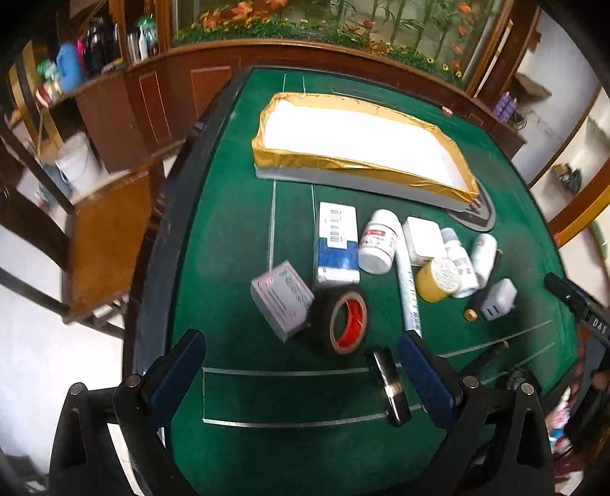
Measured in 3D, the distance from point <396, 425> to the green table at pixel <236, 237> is 9.0 inches.
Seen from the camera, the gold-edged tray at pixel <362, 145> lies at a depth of 12.1 inches.
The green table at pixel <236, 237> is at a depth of 8.8 inches.
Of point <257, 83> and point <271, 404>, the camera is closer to point <271, 404>.
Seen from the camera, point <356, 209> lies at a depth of 10.2 inches.
